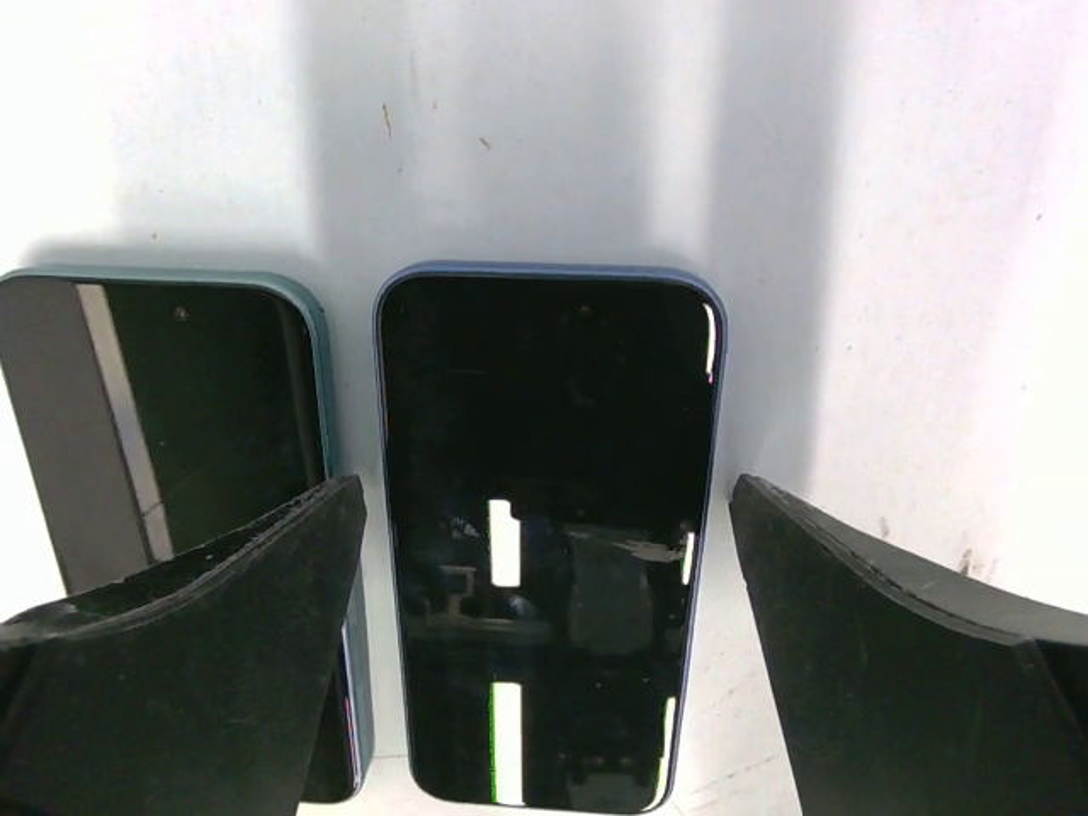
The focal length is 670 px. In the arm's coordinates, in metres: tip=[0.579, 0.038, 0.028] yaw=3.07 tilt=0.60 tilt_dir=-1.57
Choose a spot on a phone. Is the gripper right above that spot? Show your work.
Phone: at (172, 391)
Going straight down, the gripper lands at: (546, 487)
Error right in the picture ≈ -0.078 m
Error up in the picture ≈ 0.023 m
Picture right, in the arm's axes = (cos(yaw), sin(yaw)) = (cos(3.07), sin(3.07)) = (-0.997, 0.072)
Picture up, in the arm's axes = (-sin(yaw), cos(yaw)) = (-0.072, -0.997)
Move = error right * picture right + error up * picture up = -0.078 * (-0.997, 0.072) + 0.023 * (-0.072, -0.997) = (0.076, -0.029) m
New position = tip + move = (0.579, 0.038) + (0.076, -0.029) = (0.655, 0.009) m
Distance to move = sqrt(0.076^2 + (-0.029)^2) = 0.081 m
Lined up (within 0.02 m)? 0.081 >= 0.02, so no
